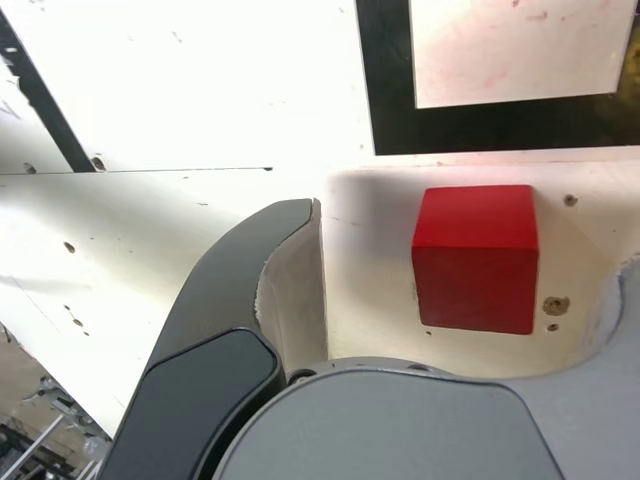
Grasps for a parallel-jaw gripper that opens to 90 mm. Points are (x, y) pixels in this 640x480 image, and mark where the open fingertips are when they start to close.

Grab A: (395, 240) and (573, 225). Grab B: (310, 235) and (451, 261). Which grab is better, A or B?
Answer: A

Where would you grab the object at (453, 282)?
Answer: [[399, 240], [566, 241]]

